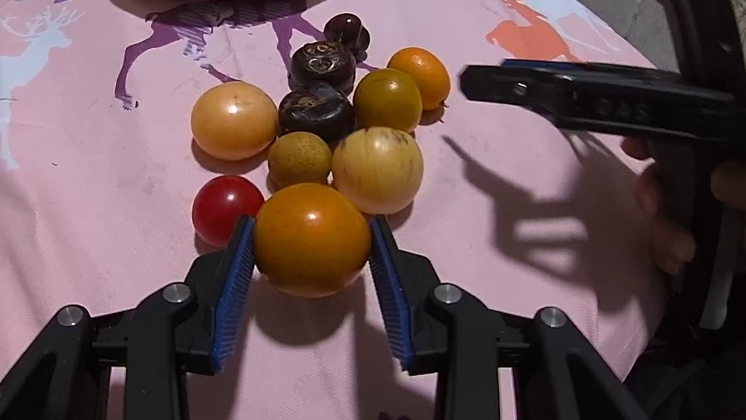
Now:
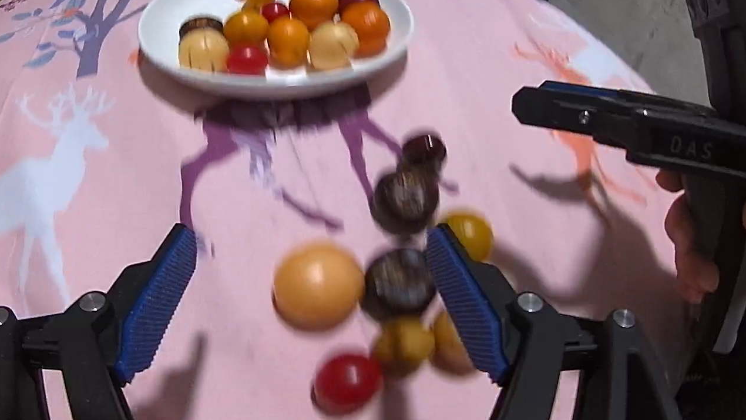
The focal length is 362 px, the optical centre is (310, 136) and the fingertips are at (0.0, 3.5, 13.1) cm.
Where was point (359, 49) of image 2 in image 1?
out of view
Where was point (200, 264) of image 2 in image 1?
[122, 115]
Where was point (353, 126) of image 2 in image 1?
[286, 23]
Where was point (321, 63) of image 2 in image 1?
out of view
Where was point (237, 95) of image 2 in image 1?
out of view
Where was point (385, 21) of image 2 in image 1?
out of view
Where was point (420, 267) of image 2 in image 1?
[329, 102]
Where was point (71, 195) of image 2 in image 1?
[31, 78]
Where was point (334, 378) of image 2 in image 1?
[211, 196]
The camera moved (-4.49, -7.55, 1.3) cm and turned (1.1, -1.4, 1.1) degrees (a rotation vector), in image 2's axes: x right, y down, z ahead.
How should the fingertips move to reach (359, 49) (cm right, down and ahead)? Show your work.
Match in image 1: out of view, so can't triangulate
Depth ≈ 29.3 cm
Right of the camera ≈ 4.1 cm
Down from the camera ≈ -7.3 cm
Offset = (right, down, depth) − fingertips = (4.1, -7.3, 29.3) − (0.0, 3.5, 13.1) = (4.1, -10.8, 16.2) cm
If I closed now, would that point be between the fingertips? no
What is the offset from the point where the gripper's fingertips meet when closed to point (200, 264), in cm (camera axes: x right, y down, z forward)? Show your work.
Match in image 1: (122, 115)
Lens distortion: too large to triangulate
Depth ≈ 18.3 cm
Right of the camera ≈ -6.0 cm
Down from the camera ≈ 7.0 cm
Offset = (right, down, depth) − fingertips = (-6.0, 7.0, 18.3) − (0.0, 3.5, 13.1) = (-6.0, 3.5, 5.2) cm
If I closed now, would that point be between the fingertips? no
